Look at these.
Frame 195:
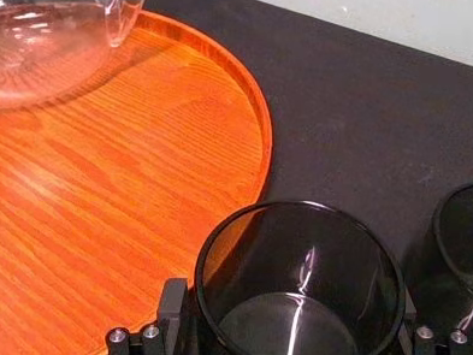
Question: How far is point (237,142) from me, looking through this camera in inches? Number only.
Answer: 11

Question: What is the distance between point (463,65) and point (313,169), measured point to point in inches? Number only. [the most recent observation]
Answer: 7

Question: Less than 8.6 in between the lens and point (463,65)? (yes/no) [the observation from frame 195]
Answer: No.

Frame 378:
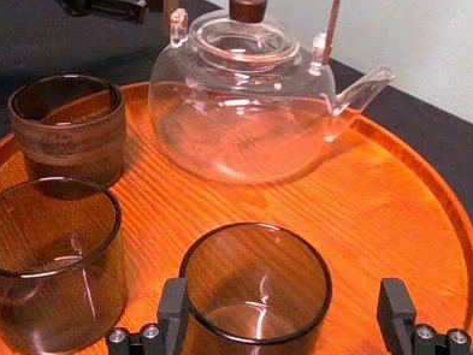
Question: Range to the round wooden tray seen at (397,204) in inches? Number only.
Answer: 13

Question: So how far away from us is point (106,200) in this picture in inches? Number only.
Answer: 10

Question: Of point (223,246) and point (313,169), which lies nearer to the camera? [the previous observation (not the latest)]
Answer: point (223,246)

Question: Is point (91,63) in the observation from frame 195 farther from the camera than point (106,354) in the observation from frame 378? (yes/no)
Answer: Yes.

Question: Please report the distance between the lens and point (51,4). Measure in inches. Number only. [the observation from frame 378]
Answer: 25

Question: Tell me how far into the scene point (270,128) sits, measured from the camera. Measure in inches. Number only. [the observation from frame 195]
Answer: 11

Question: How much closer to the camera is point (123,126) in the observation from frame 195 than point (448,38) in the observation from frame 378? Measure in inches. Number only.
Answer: 6

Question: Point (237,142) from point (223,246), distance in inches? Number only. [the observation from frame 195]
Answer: 5

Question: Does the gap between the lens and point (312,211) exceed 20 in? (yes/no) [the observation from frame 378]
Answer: No.

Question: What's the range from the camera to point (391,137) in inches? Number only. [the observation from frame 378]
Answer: 15

